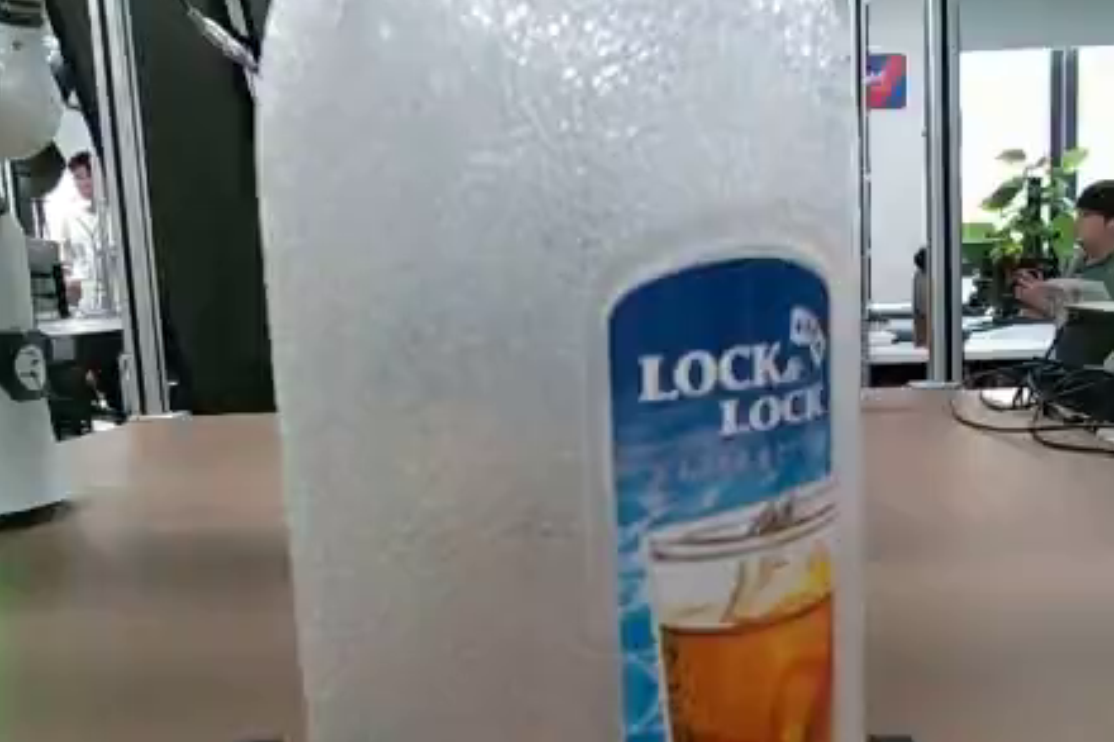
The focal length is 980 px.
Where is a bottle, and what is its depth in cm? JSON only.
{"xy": [563, 132], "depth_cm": 11.3}
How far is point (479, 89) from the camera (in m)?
0.112
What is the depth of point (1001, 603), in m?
0.502
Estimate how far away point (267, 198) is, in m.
0.129
